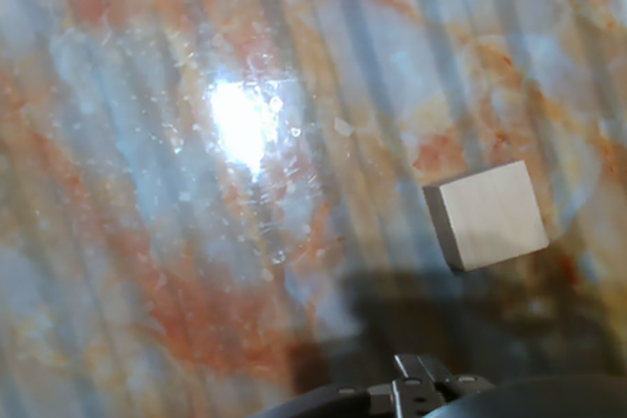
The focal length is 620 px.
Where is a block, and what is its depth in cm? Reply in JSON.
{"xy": [484, 204], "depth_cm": 34.1}
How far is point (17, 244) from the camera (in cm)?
37.9
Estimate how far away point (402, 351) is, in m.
0.393
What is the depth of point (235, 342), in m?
0.388
